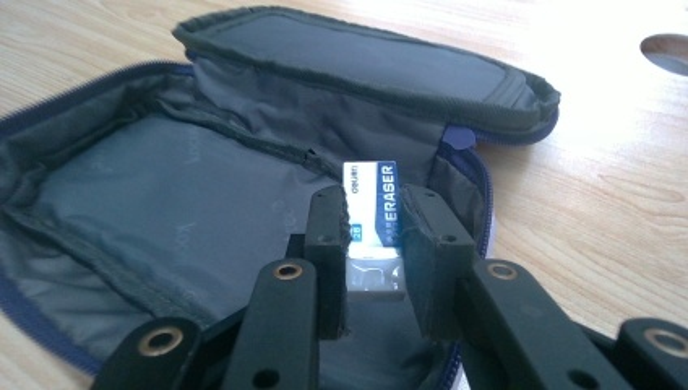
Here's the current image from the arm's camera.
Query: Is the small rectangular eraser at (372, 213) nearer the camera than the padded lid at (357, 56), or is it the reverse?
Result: the small rectangular eraser
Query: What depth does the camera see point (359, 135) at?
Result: approximately 6.8 in
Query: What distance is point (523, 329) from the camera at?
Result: approximately 2.1 in
